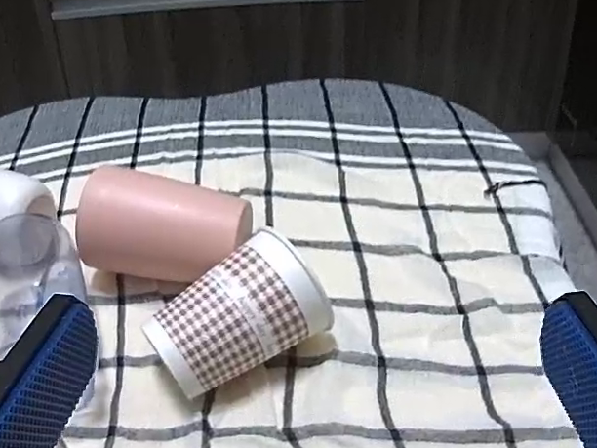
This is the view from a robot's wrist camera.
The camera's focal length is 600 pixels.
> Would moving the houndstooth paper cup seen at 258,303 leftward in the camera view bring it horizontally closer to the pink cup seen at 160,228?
Yes
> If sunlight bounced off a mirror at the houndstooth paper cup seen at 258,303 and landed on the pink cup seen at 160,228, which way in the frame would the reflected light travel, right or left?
Left
